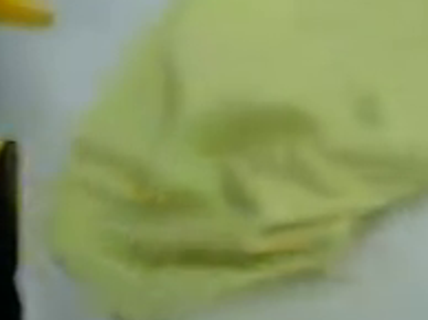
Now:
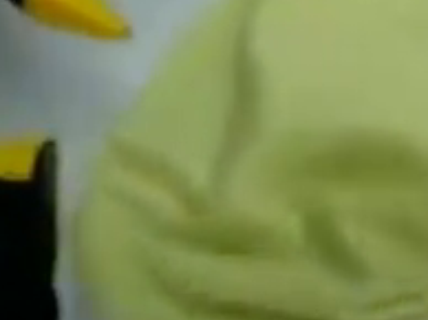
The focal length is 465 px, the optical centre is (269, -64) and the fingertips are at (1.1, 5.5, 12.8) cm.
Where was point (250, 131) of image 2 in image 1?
[174, 119]
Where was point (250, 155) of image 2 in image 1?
[175, 138]
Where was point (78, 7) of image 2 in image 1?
[21, 5]
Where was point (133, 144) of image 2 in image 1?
[86, 142]
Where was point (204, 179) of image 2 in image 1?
[144, 163]
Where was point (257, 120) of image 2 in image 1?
[178, 109]
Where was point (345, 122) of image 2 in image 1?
[244, 102]
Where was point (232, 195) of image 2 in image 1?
[165, 172]
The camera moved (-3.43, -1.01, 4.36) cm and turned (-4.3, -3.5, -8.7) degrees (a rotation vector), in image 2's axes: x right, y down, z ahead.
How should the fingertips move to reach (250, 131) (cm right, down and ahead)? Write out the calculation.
Match in image 1: (174, 119)
Lens distortion: too large to triangulate
Depth: about 14.9 cm
Right of the camera: about -0.6 cm
Down from the camera: about 6.6 cm
From the fingertips = (right, down, depth) - fingertips = (-0.6, 6.6, 14.9) - (1.1, 5.5, 12.8) = (-1.7, 1.1, 2.1) cm
Would closing now pinch that exact spot? no
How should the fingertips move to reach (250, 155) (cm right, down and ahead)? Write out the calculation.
Match in image 1: (175, 138)
Lens distortion: large, but it mostly cancels out here
Corrected for the turn = (175, 138) rotated by (4.3, 3.5, 8.7) degrees = (181, 82)
Disparity in y = 82 - 155 = -73 px
Pixels from centre = 82 - (-64) = 146 px
Depth = (focal length * move down - pixels from centre * move ahead) / disparity = (465 * (-1.01) - 146 * 4.36) / (-73) = (-469.65 - 636.56) / (-73) = -1106.21 / (-73) = 15.2 cm
Right of the camera: about -0.7 cm
Down from the camera: about 7.8 cm
From the fingertips = (right, down, depth) - fingertips = (-0.7, 7.8, 15.2) - (1.1, 5.5, 12.8) = (-1.8, 2.3, 2.4) cm
Would closing now pinch that exact spot? no
